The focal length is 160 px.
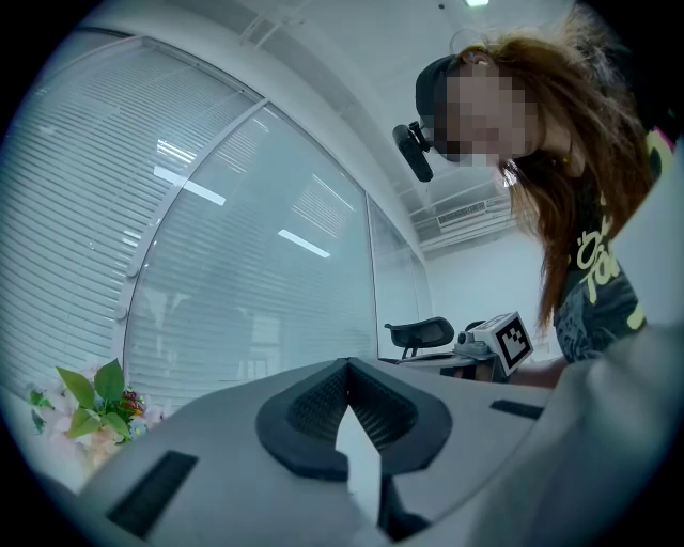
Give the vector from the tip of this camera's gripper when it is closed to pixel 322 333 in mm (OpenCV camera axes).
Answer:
(-104, 199, 539)

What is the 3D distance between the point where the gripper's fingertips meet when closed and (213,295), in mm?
454

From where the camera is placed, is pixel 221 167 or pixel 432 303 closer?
pixel 221 167

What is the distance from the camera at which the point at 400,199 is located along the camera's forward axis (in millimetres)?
2614

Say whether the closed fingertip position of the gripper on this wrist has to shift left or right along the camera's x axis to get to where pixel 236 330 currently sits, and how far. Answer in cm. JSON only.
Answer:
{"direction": "left", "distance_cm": 32.0}

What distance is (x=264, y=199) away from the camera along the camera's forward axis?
0.568 metres

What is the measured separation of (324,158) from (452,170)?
89.55 inches

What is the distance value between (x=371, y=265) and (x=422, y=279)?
1.714 metres

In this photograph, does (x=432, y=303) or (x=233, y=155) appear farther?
(x=432, y=303)

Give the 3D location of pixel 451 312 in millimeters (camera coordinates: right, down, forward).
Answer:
(1872, 679, 2499)

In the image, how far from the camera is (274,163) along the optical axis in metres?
0.636

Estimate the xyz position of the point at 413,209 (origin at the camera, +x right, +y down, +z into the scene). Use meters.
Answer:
(1.312, -1.242, 2.859)

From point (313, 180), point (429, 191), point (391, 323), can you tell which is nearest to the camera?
point (313, 180)

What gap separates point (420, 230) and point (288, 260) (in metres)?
3.172

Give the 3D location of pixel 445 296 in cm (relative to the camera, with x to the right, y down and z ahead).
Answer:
(181.8, 40.9, 264.6)

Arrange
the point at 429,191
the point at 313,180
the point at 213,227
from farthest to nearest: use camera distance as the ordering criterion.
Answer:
the point at 429,191 → the point at 313,180 → the point at 213,227

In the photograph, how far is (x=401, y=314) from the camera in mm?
1365

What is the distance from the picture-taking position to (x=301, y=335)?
1.876 feet

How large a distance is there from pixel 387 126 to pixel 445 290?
274.1 cm

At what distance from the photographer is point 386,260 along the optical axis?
1.381 m

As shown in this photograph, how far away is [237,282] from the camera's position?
1.428 feet

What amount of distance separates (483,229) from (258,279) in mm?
3317

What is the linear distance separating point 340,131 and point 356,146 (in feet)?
0.951

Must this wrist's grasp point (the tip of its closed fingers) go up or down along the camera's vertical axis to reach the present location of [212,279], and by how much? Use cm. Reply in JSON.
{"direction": "up", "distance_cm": 3.8}

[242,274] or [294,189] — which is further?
[294,189]

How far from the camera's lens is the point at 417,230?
310.5 cm

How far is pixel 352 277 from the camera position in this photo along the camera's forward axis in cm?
91.4
